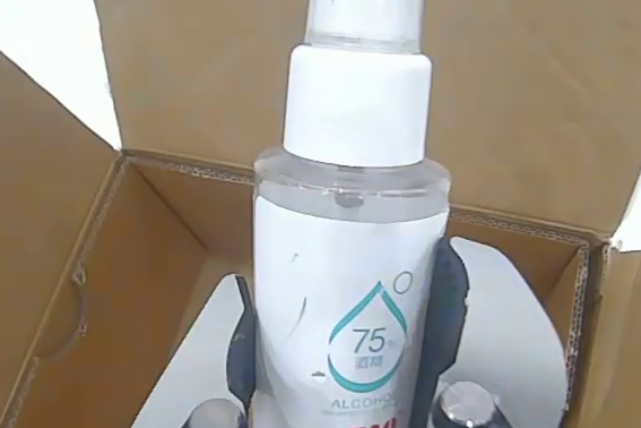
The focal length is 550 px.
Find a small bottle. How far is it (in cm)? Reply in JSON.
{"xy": [353, 198], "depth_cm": 10.0}
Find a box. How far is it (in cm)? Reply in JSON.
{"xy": [1, 282], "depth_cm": 29.1}
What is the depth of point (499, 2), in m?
0.24
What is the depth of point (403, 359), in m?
0.12
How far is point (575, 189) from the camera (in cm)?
27.3
